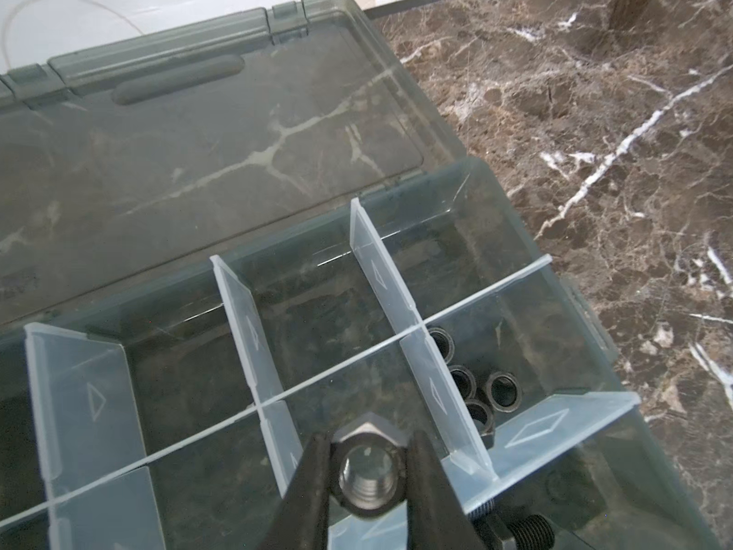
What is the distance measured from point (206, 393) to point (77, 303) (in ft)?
0.31

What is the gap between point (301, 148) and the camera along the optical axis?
0.22 metres

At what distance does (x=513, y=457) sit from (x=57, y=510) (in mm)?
168

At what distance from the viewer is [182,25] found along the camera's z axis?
0.24m

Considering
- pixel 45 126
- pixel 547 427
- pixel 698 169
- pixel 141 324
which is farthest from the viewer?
pixel 698 169

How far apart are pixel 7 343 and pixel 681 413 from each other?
350 mm

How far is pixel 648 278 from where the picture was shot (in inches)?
8.30

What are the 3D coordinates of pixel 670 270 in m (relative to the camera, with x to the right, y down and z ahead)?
(0.212, -0.003, 0.213)

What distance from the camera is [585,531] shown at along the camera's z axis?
163 mm

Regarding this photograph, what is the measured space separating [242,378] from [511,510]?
0.16 metres

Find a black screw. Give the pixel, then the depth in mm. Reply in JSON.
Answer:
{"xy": [525, 531], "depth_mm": 150}

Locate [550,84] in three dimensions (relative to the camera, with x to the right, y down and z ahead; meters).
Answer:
(0.156, -0.151, 0.260)

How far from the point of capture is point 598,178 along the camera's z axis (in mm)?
233

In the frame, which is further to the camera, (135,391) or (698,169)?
(698,169)

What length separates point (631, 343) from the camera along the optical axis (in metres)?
0.20

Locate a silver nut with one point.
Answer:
[368,475]

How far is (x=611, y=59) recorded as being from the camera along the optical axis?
0.27m

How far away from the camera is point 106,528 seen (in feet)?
0.40

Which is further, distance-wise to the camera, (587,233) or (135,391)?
(587,233)
